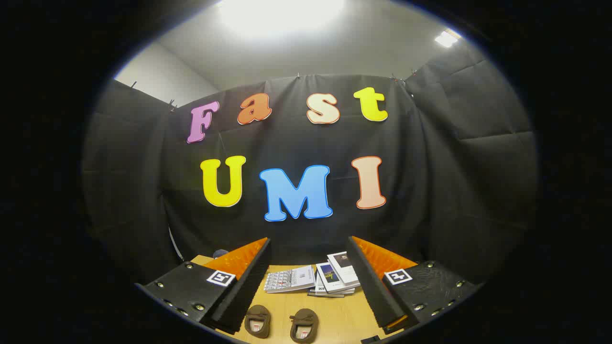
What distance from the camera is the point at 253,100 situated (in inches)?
33.85

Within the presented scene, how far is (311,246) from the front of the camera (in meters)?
0.758

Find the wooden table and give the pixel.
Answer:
(334,317)

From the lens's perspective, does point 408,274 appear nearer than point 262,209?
Yes

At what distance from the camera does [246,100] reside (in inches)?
33.91

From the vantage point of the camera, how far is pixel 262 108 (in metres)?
0.845

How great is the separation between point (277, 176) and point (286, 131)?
0.283m

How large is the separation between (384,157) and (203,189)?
1083mm

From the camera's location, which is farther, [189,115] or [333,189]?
[189,115]

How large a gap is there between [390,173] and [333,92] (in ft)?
2.094

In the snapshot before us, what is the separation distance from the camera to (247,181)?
806 millimetres

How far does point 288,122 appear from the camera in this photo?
81.5 centimetres

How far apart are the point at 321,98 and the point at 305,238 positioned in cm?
91.0

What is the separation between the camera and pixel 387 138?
74.1 cm

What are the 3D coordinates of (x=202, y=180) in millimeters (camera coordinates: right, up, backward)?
(-695, -16, -833)

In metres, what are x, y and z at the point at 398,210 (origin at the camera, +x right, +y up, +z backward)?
(0.443, -0.191, -0.695)

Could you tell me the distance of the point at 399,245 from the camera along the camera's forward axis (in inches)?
25.81

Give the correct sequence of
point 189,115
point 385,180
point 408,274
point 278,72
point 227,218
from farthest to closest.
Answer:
point 278,72
point 189,115
point 227,218
point 385,180
point 408,274
